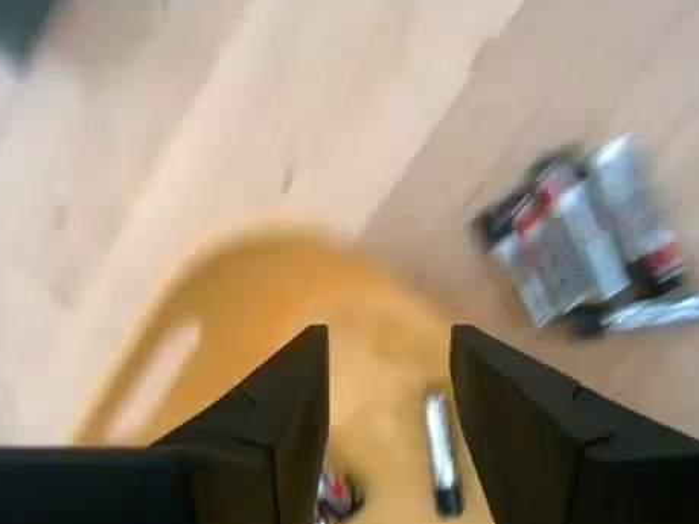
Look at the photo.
Prompt: In three-dimensional space, how far apart are the spot at pixel [280, 26] and the spot at pixel [75, 508]? Use a full sentence.
Response: The real-world distance between the spot at pixel [280, 26] and the spot at pixel [75, 508] is approximately 19.2 centimeters.

Prompt: In three-dimensional space, how far apart are the spot at pixel [188, 84] and the spot at pixel [66, 416]? Use a full sentence.
Response: The real-world distance between the spot at pixel [188, 84] and the spot at pixel [66, 416] is approximately 15.8 centimeters.

Prompt: In three-dimensional space, how far apart are the spot at pixel [20, 431] and the spot at pixel [573, 360]? Use a full sentence.
Response: The real-world distance between the spot at pixel [20, 431] and the spot at pixel [573, 360] is approximately 24.5 centimeters.

Prompt: Which is farther away in this picture, the spot at pixel [188, 84] or the spot at pixel [75, 508]? Use a full sentence.
Response: Depth comparison of the spot at pixel [188, 84] and the spot at pixel [75, 508]: the farther is the spot at pixel [188, 84].

Prompt: distance from camera to the spot at pixel [605, 127]? Use a full sentence.
Response: The image puts the spot at pixel [605, 127] at a depth of 16.2 centimeters.

Prompt: Check which of the spot at pixel [66, 416] and the spot at pixel [280, 26] is farther from the camera. Use a full sentence.
Response: For the spot at pixel [66, 416] versus the spot at pixel [280, 26], the deeper object is the spot at pixel [66, 416].

